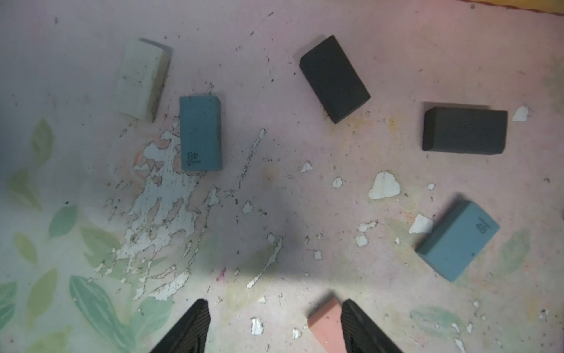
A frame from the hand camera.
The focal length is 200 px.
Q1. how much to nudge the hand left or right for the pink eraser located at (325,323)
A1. 3 cm to the right or so.

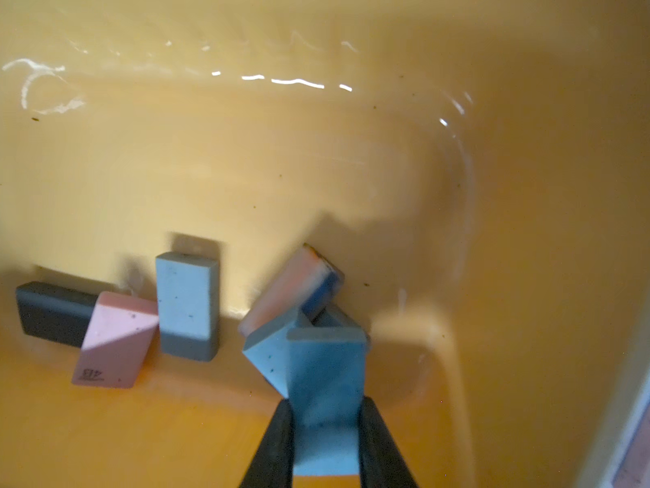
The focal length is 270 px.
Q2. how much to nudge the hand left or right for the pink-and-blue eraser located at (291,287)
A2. 1 cm to the left or so.

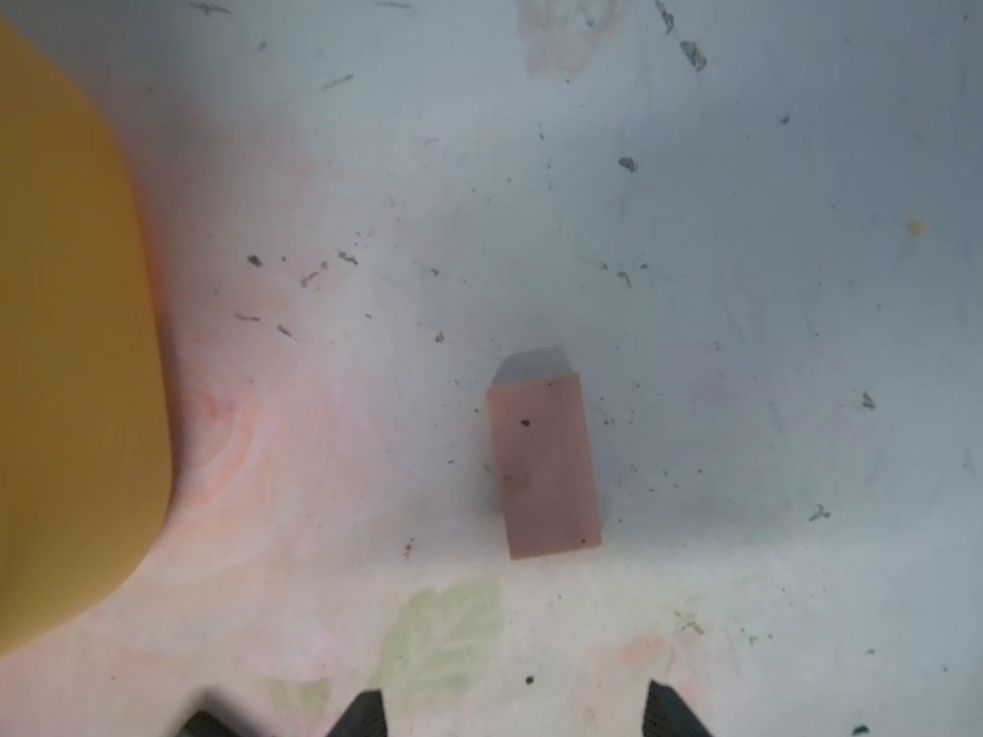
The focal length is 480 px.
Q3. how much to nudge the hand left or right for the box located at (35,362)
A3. 9 cm to the left or so.

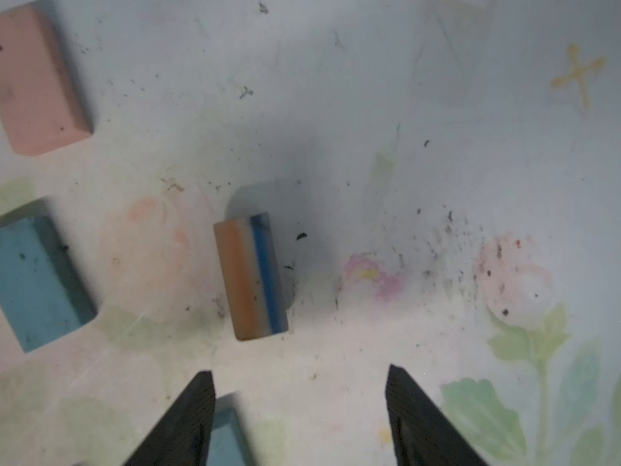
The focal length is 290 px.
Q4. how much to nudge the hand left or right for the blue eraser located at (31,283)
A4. 10 cm to the left or so.

